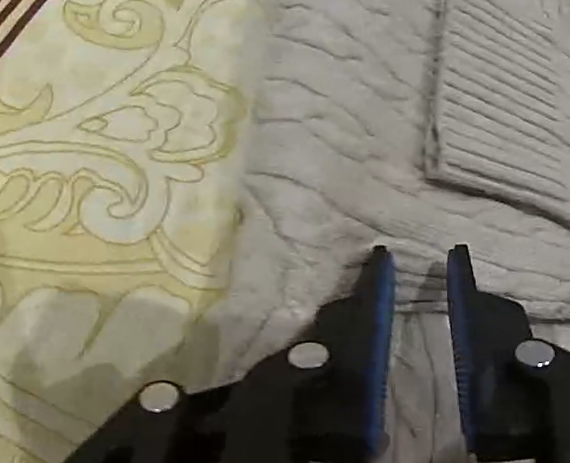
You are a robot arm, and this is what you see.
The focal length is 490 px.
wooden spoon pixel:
Not in this picture.
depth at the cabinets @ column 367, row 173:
No cabinets in view.
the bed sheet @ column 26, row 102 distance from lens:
115 mm.
